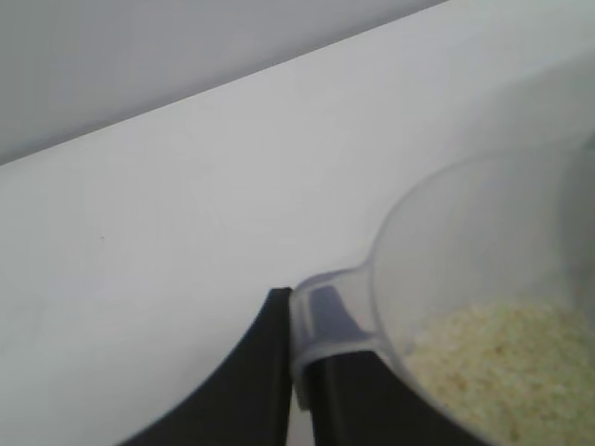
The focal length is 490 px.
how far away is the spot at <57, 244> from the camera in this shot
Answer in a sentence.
That's 248 millimetres.

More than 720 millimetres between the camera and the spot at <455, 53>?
Nope

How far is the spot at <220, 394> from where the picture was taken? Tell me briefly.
76 millimetres, roughly.

